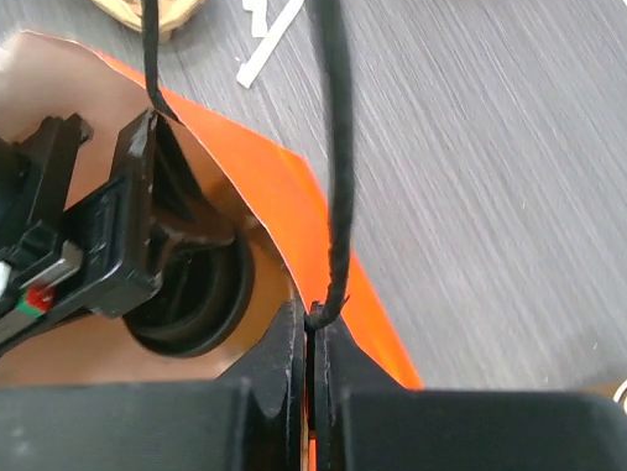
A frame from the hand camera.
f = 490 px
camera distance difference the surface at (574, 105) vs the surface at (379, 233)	0.073 metres
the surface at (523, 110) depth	0.533 metres
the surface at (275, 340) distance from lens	0.109 metres
